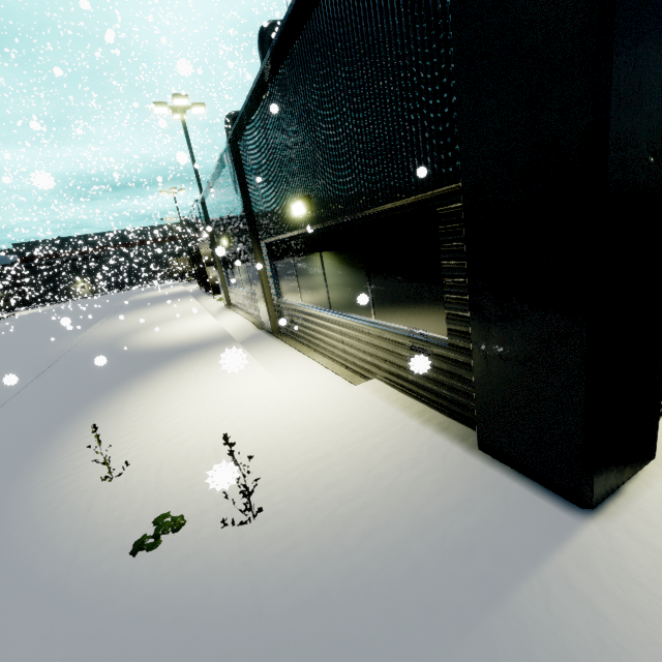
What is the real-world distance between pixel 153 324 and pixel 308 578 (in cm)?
1446

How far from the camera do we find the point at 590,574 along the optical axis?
197cm

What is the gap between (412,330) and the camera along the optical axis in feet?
13.5

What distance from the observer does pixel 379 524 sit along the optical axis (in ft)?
8.41

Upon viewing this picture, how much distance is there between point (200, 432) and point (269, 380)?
163 centimetres

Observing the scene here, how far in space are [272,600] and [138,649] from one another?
83 centimetres

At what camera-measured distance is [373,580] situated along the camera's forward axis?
215cm

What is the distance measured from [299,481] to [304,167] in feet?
15.2

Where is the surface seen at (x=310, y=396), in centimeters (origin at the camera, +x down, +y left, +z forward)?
(104, 32, 524)

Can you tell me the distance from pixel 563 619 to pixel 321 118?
17.7 feet

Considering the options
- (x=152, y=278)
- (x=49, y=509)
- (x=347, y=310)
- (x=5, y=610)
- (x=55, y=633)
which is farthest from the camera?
(x=152, y=278)

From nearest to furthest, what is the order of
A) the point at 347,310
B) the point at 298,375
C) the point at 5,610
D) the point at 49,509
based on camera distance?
the point at 5,610
the point at 49,509
the point at 347,310
the point at 298,375

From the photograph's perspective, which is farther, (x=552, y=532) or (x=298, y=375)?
(x=298, y=375)

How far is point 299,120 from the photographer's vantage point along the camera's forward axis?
5078 mm

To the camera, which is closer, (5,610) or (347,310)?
(5,610)

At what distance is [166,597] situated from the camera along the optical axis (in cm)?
229

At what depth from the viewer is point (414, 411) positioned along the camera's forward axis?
405 centimetres

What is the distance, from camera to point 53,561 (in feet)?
9.07

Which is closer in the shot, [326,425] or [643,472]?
[643,472]

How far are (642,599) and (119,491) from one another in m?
4.29

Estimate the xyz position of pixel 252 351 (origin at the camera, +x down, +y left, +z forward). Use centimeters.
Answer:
(51, 196, 829)

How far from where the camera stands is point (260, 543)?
102 inches

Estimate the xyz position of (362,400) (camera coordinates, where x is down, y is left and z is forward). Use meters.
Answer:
(0.95, -0.43, 4.53)
